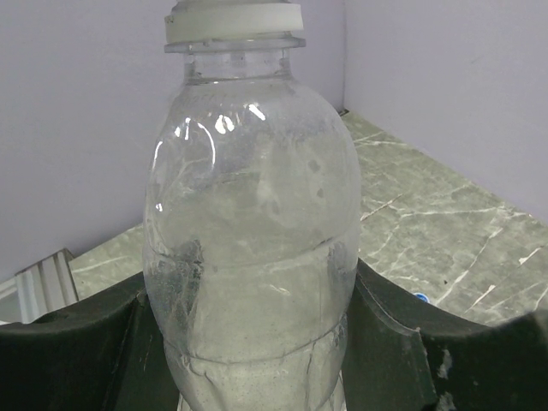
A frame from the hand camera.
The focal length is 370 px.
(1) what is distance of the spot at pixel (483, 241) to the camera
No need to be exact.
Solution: That's 60 cm.
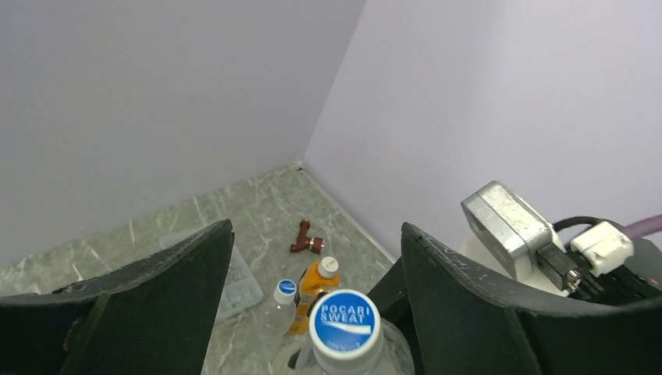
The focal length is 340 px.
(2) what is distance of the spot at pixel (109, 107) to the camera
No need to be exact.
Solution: That's 53 cm.
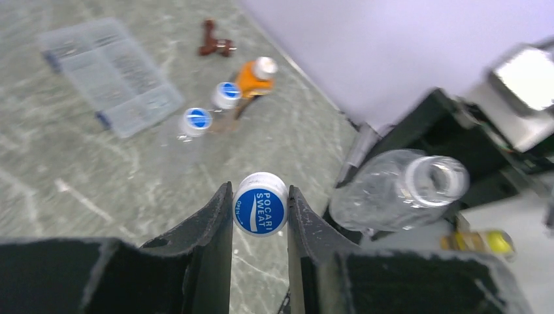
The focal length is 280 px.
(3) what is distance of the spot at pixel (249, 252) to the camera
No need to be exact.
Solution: That's 54 cm.
